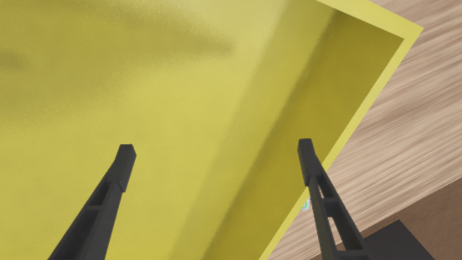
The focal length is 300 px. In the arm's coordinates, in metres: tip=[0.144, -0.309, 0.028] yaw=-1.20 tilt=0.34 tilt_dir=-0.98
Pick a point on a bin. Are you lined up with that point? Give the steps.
Bin: pixel (162, 82)
Where the gripper would land: (186, 79)
Gap right in the picture ≈ -0.013 m
Gap up in the picture ≈ 0.000 m
Picture right, in the arm's axes = (cos(yaw), sin(yaw)) = (cos(-1.20), sin(-1.20)) = (0.362, -0.932)
Picture up, in the arm's axes = (-sin(yaw), cos(yaw)) = (0.932, 0.362)
Move = gap right × picture right + gap up × picture up = -0.013 × (0.362, -0.932) + 0.000 × (0.932, 0.362) = (-0.005, 0.012) m
Goal = tip + move = (0.144, -0.309) + (-0.005, 0.012) = (0.139, -0.297) m
Distance to move = √((-0.005)² + 0.012²) = 0.013 m
Lined up (within 0.02 m)? 0.013 < 0.02, so yes
